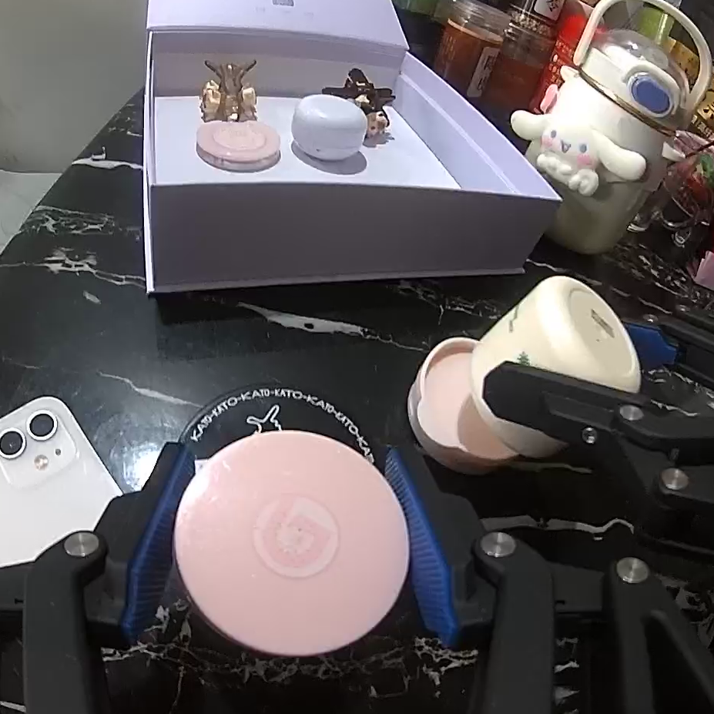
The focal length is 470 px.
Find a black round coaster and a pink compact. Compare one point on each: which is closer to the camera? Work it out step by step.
Black round coaster: pixel (248, 410), depth ~ 15.0 cm
Pink compact: pixel (290, 539), depth ~ 8.8 cm
Compare the depths: 8.8 < 15.0
Answer: pink compact
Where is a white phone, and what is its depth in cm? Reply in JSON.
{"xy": [29, 480], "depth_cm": 14.2}
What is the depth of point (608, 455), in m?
0.103
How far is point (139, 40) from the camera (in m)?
0.568
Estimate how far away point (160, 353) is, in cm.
19.5
